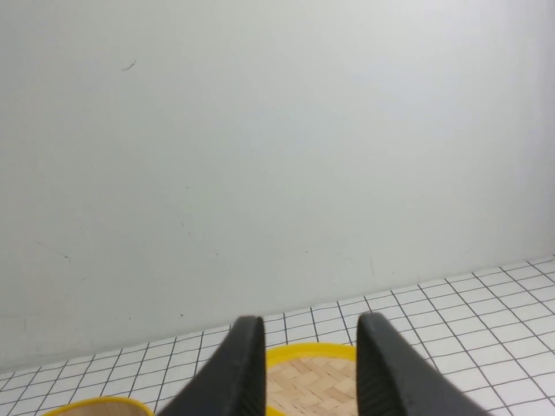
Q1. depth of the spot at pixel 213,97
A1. 80.0 centimetres.

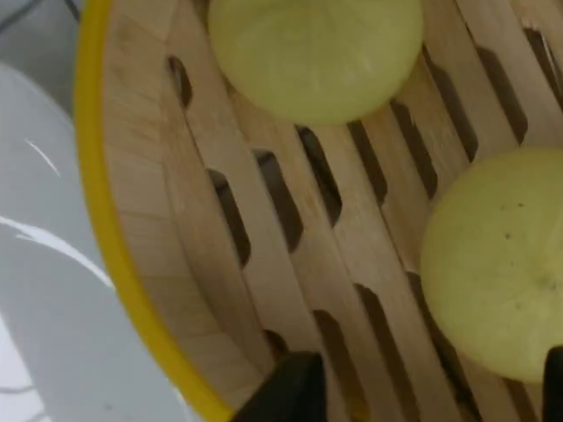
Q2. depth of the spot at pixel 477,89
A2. 21.4 centimetres.

